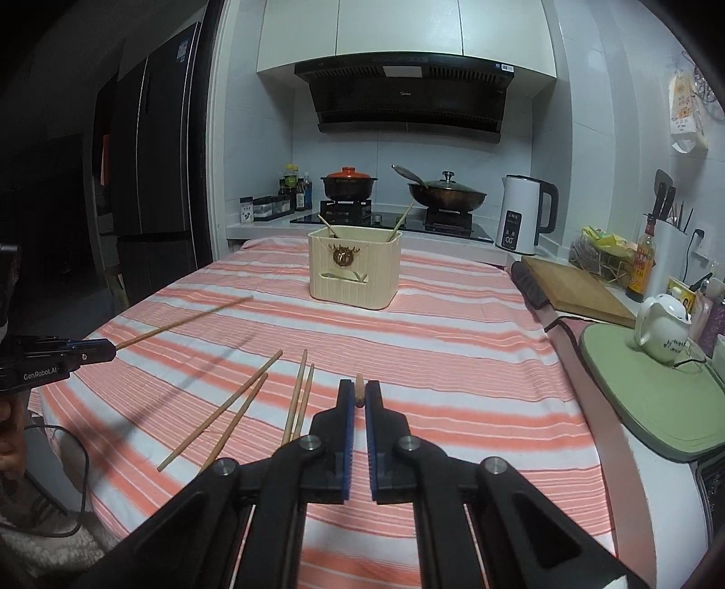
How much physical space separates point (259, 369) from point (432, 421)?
0.229m

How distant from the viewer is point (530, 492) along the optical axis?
45mm

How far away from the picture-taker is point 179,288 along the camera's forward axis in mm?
584

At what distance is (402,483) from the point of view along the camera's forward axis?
6.0 centimetres

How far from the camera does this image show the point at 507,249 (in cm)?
76.0

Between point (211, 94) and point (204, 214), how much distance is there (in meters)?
0.489

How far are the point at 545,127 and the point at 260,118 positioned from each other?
50.22 inches

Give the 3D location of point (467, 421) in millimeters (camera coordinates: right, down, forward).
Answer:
(122, 120, 275)

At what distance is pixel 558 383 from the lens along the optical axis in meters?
0.304

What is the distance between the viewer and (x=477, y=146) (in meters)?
1.092

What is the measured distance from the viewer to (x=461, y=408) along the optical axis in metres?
0.293

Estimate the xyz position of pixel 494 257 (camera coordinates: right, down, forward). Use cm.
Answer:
(42.0, -17.3, 77.3)

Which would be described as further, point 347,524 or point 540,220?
point 540,220

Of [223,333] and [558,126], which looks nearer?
[223,333]

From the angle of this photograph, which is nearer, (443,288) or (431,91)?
(443,288)

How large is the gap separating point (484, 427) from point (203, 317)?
19.28 inches

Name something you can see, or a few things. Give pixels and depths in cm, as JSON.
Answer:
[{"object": "cream utensil holder", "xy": [355, 267], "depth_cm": 48.9}, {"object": "white kettle", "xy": [525, 215], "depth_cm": 68.9}, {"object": "cutting board", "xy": [570, 286], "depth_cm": 45.9}, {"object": "pan", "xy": [446, 194], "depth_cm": 89.8}, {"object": "pot", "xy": [348, 181], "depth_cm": 103.0}]

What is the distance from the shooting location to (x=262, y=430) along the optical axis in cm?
26.0
